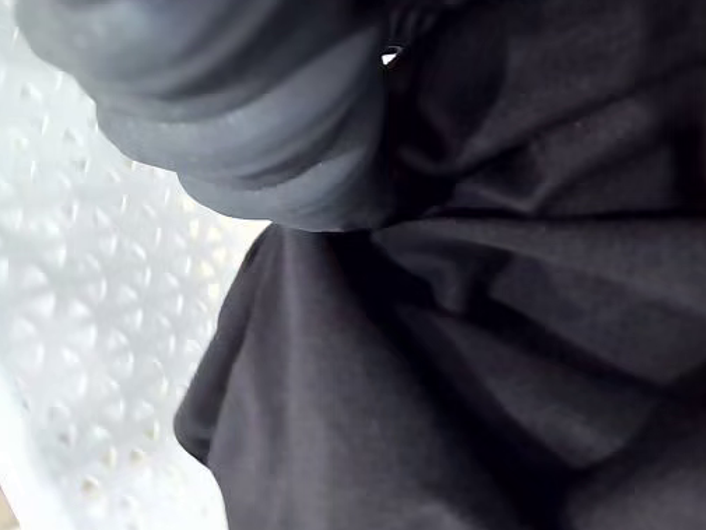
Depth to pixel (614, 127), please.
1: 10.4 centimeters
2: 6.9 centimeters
2
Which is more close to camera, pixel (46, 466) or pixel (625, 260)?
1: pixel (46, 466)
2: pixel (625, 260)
2
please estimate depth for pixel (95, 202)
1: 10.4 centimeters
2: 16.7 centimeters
2
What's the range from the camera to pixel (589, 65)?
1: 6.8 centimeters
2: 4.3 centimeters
1
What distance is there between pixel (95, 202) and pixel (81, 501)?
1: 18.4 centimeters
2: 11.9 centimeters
2
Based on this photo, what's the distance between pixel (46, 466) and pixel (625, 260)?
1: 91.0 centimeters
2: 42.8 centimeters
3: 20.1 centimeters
3
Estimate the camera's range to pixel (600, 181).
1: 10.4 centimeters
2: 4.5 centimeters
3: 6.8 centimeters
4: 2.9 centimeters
3
